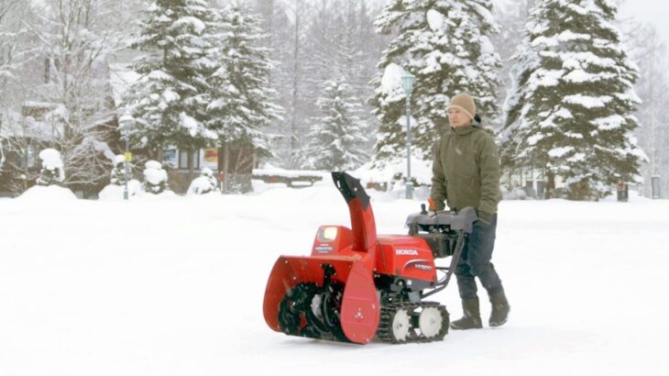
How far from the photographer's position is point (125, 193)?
34594 millimetres

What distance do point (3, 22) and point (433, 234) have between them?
36735 millimetres

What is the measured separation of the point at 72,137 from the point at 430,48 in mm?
15211

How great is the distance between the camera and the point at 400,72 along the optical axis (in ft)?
117

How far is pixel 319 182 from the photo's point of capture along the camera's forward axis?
5750 centimetres

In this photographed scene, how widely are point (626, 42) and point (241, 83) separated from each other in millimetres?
23737

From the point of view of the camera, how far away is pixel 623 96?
3312 centimetres

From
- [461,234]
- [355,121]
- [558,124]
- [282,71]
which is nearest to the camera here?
[461,234]

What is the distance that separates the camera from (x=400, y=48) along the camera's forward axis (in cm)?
3628

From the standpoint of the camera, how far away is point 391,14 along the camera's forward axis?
36562 mm

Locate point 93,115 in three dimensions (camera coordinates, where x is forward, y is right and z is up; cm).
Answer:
(3684, -1000, 303)

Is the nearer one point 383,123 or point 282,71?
point 383,123

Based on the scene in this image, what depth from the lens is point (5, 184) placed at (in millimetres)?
42344

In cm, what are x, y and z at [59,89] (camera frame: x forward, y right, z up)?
(3666, -1139, 407)

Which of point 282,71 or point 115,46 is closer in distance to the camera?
point 115,46

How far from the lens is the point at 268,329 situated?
7.47 meters

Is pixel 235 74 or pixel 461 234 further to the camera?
pixel 235 74

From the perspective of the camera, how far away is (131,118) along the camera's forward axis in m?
38.8

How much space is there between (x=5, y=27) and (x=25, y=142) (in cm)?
557

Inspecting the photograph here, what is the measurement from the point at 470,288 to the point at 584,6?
29.1 metres

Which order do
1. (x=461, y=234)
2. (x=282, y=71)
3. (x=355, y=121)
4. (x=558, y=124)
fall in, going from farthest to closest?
(x=282, y=71)
(x=355, y=121)
(x=558, y=124)
(x=461, y=234)

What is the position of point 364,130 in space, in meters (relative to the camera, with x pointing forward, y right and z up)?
(72.81, 2.45, 4.71)

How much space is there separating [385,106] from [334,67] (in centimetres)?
4224
